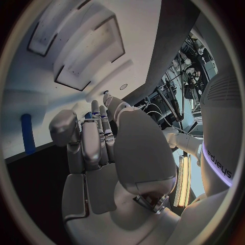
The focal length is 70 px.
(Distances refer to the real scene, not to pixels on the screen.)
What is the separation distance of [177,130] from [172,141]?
67mm

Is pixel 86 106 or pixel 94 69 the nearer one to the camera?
pixel 94 69

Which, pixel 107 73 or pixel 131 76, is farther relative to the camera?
pixel 131 76

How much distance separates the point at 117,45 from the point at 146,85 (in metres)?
0.289

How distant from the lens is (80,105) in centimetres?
14.0

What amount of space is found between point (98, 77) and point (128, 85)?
0.107 metres

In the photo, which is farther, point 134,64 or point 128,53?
point 134,64

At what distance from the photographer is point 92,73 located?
0.067m

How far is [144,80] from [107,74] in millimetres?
172

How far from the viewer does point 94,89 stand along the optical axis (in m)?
0.123

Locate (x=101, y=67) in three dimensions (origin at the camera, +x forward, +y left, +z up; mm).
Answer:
(69, 22, 50)

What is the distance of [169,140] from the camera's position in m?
0.408

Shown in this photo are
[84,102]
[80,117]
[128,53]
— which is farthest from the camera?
[80,117]

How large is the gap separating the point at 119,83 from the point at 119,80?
10mm

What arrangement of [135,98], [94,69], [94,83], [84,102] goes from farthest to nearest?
[135,98] → [84,102] → [94,83] → [94,69]

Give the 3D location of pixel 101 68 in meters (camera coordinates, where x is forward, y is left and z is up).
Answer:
(0.069, 0.022, 0.050)

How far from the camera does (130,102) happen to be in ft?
1.415

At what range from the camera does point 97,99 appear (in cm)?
15.3

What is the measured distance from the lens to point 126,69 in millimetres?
112

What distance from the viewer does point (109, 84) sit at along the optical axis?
12.8 cm

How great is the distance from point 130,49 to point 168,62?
19.6cm

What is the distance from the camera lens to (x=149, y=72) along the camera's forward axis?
0.603ft

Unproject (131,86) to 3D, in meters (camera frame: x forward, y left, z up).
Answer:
(0.209, -0.037, 0.092)
